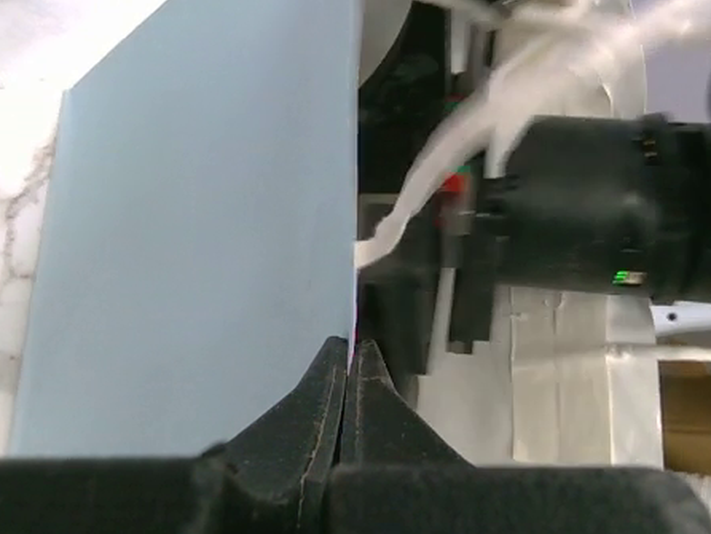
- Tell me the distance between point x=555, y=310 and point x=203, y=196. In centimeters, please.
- 13.3 cm.
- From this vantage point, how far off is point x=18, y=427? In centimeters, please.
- 30.6 cm.
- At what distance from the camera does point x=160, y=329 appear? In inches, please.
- 9.1 in.
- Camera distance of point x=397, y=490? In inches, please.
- 1.3 in.
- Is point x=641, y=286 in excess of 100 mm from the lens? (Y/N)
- Y.
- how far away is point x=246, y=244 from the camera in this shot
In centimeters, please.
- 19.4 cm.
